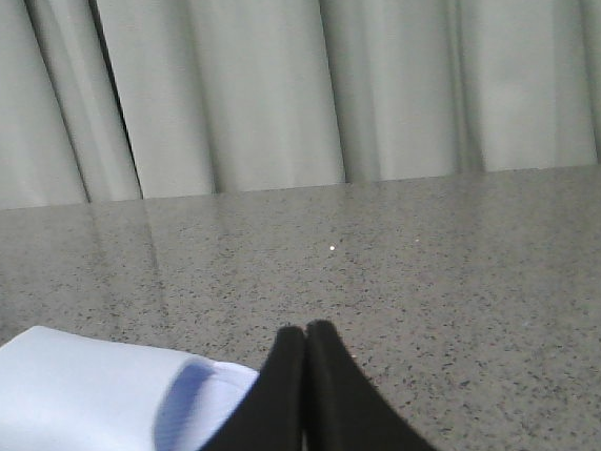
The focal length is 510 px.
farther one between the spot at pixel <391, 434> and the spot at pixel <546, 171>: The spot at pixel <546, 171>.
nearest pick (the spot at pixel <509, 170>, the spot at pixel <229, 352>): The spot at pixel <229, 352>.
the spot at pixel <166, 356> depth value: 24.3 centimetres.
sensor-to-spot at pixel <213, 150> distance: 65.9 centimetres.
